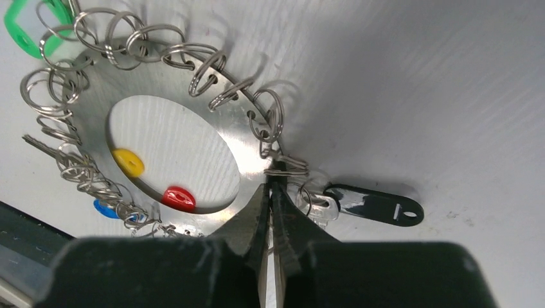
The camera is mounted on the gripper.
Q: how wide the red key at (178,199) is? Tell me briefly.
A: About 2.3 centimeters across.
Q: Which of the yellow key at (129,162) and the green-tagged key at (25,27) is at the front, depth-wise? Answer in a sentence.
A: I'd say the green-tagged key.
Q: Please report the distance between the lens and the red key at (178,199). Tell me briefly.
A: 18.6 centimeters.
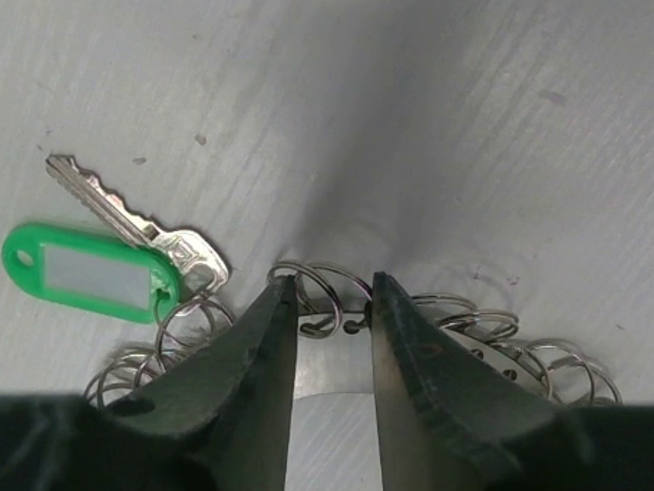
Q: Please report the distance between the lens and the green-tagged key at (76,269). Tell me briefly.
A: 16.4 centimeters.
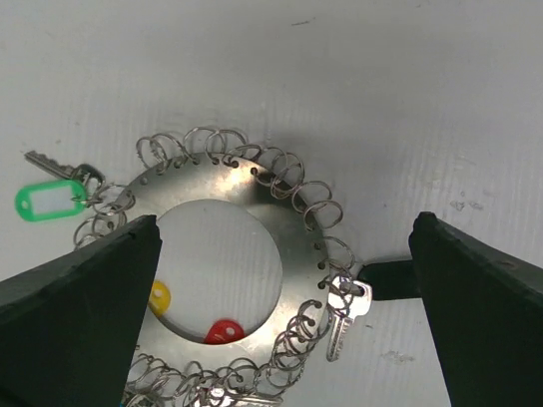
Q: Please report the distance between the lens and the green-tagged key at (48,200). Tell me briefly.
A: 26.0 centimeters.
